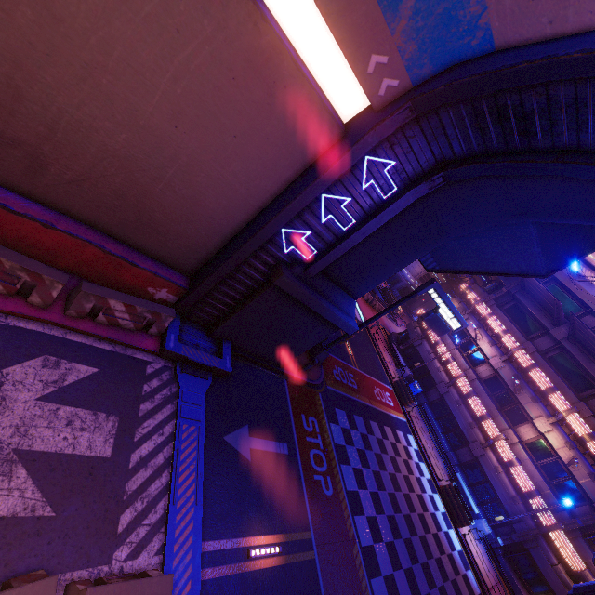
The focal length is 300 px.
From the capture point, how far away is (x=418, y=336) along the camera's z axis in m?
29.4

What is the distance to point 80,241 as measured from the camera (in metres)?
7.41

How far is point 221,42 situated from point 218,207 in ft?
11.6

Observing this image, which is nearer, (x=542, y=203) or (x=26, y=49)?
(x=26, y=49)

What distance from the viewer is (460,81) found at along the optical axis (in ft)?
18.2

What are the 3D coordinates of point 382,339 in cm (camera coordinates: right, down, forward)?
(864, 429, 3020)

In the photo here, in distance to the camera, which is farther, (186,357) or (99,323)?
(186,357)

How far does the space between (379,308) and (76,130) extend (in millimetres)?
33357

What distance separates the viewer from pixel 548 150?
605 centimetres

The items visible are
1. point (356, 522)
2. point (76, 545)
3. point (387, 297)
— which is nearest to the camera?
point (76, 545)

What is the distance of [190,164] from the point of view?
7188mm

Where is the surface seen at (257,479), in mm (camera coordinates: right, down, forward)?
(-1232, 5537, 9062)

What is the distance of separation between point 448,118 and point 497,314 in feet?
79.4

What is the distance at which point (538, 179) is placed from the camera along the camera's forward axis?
7191 mm

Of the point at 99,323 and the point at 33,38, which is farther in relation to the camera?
the point at 99,323

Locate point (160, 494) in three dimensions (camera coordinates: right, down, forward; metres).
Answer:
(-3.13, 4.49, 6.80)

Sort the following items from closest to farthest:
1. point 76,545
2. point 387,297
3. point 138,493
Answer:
1. point 76,545
2. point 138,493
3. point 387,297

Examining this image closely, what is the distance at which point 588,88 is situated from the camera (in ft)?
15.5

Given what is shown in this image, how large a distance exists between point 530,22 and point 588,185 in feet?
13.0

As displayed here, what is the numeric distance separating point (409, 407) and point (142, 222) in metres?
23.1

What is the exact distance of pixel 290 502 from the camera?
376 inches

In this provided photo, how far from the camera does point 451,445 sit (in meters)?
24.1

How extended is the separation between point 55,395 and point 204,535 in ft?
15.3
